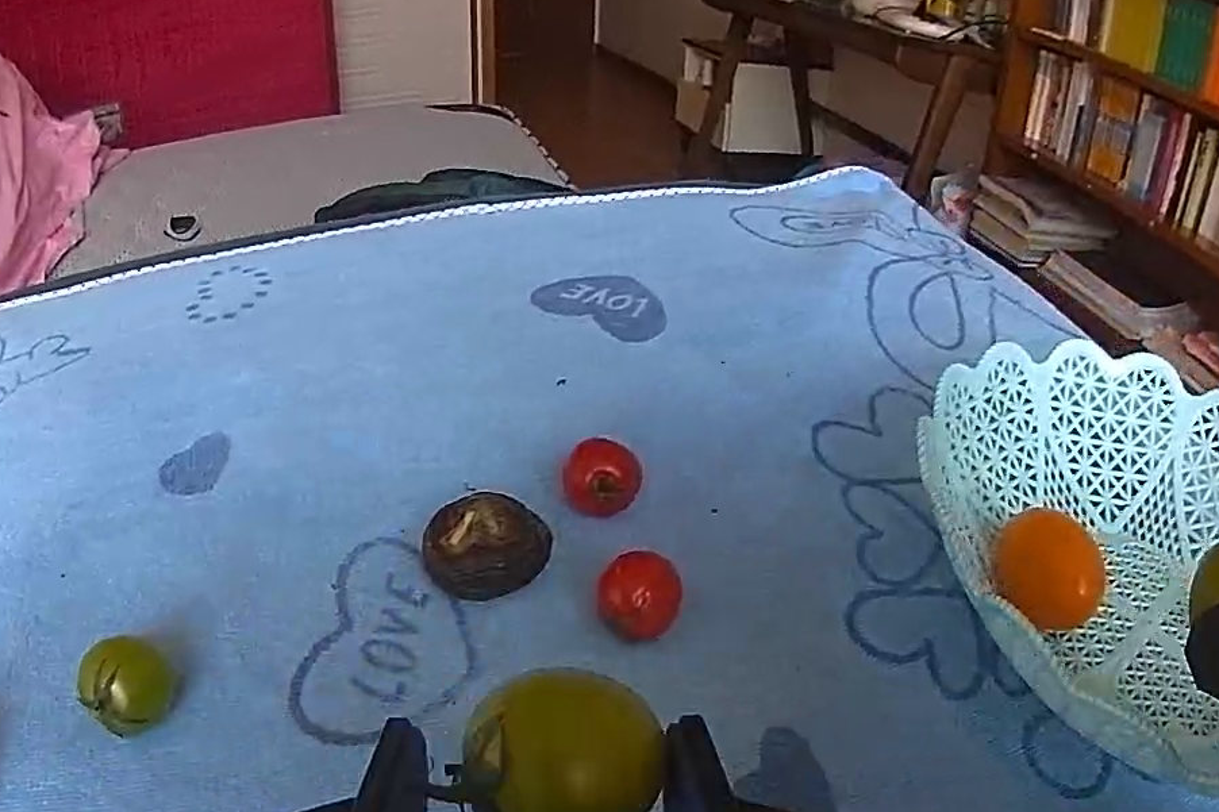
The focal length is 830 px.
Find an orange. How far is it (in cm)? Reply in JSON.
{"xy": [1043, 566], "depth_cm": 23.5}
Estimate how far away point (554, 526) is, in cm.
29.3
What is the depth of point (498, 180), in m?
1.058
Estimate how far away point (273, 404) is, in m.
0.347
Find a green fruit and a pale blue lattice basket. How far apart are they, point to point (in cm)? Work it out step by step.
Green fruit: at (564, 755), depth ≈ 10.6 cm
Pale blue lattice basket: at (1164, 469), depth ≈ 28.0 cm
Difference in the image plane ≈ 26.4 cm
Depth difference = 28.0 − 10.6 = 17.4 cm
Total distance = √(difference in the image plane² + depth difference²) = √(26.4² + 17.4²) = 31.6 cm
